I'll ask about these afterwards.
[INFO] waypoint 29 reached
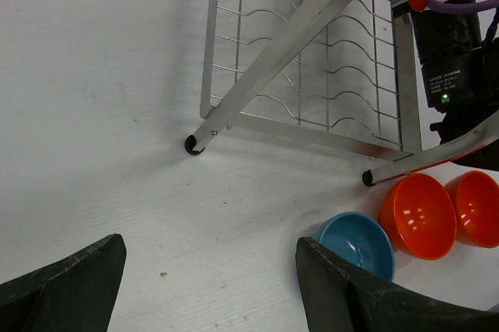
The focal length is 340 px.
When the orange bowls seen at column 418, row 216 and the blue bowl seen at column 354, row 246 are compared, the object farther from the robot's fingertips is the orange bowls.
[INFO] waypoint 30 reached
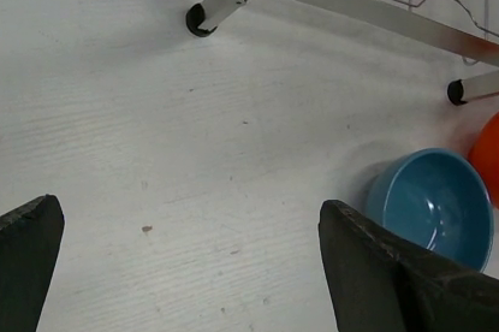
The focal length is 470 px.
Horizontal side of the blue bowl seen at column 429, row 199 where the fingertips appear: left
